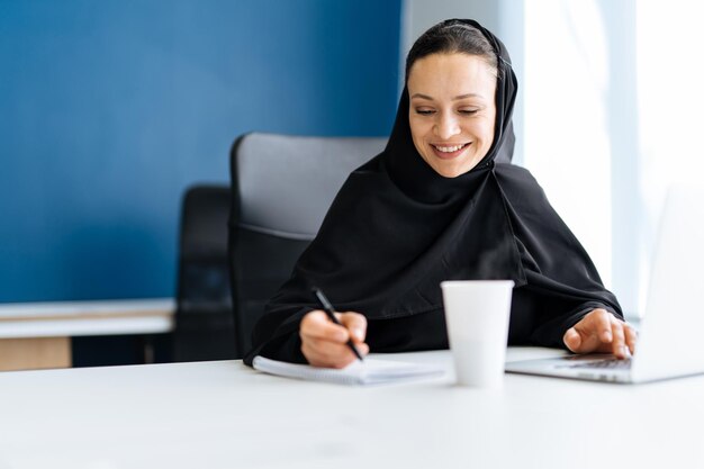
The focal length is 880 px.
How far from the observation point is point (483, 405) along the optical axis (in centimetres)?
90

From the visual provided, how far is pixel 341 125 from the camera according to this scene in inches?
137

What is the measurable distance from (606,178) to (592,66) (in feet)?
1.08

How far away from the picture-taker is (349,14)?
3.47 m

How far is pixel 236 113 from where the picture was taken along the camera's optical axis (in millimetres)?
3273

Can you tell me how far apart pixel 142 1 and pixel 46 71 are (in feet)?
1.37

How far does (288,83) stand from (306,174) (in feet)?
4.05

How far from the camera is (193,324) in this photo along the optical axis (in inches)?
109

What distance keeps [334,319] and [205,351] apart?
5.80 ft

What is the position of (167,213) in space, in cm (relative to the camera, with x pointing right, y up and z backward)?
(-66, 8, -317)

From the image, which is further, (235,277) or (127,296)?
(127,296)

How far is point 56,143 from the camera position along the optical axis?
301 cm

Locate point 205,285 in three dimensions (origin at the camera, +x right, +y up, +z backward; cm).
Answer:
(-48, -16, -288)

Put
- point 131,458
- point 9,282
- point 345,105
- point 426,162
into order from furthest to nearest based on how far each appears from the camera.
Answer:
point 345,105 → point 9,282 → point 426,162 → point 131,458

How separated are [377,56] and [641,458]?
2.98 meters

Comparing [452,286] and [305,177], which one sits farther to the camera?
[305,177]

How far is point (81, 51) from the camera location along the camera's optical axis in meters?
3.05

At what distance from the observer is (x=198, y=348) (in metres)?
2.79

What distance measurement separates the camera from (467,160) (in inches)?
63.8

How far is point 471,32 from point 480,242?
405 mm

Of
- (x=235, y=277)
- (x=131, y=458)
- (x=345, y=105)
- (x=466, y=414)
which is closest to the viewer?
(x=131, y=458)

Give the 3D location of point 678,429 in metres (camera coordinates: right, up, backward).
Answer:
(0.30, -0.18, -0.81)

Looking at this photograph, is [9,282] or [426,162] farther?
[9,282]
